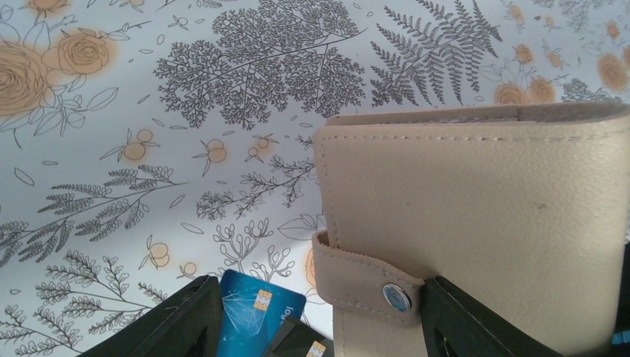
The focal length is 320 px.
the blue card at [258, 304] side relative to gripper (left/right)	Left
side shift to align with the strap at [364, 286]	Right 0.012 m
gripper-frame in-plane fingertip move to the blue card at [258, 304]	Left 0.037 m; down 0.080 m
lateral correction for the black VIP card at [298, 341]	Left 0.014 m
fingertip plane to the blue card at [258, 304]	0.071 m
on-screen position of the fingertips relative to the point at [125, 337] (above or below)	Above
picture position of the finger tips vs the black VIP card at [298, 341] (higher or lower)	Higher
